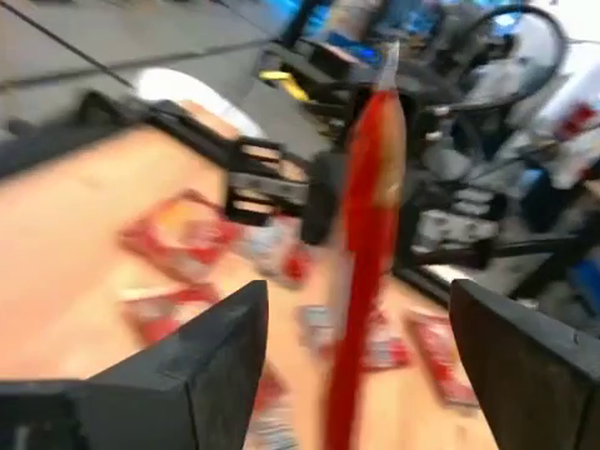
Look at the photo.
The red popcorn bag at (428, 326) sits, compared with the face-up red butter popcorn packet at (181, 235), to the right in the photo.
Looking at the image, the red popcorn bag at (428, 326) is positioned relative to the face-up red butter popcorn packet in this vertical direction: down.
